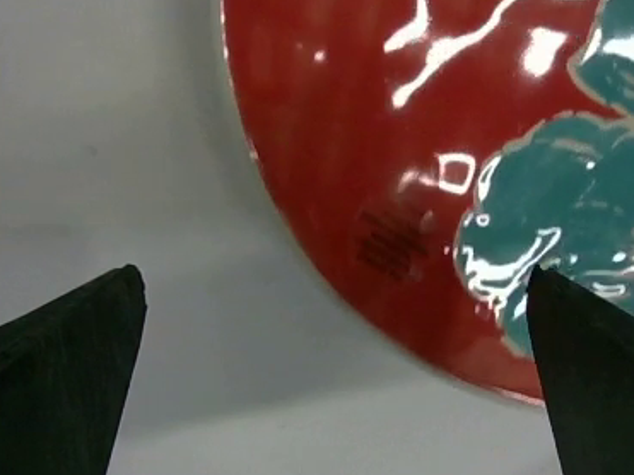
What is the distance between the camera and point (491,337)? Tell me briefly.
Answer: 0.18 m from the camera.
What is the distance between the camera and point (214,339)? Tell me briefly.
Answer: 0.20 m from the camera.
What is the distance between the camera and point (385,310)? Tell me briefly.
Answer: 0.17 m from the camera.
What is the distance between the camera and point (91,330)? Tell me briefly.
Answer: 0.12 m from the camera.
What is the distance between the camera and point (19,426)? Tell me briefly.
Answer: 0.10 m from the camera.
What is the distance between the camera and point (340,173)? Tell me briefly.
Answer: 0.16 m from the camera.
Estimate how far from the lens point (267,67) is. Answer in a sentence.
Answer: I'd estimate 0.15 m.
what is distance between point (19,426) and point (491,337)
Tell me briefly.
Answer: Roughly 0.12 m.
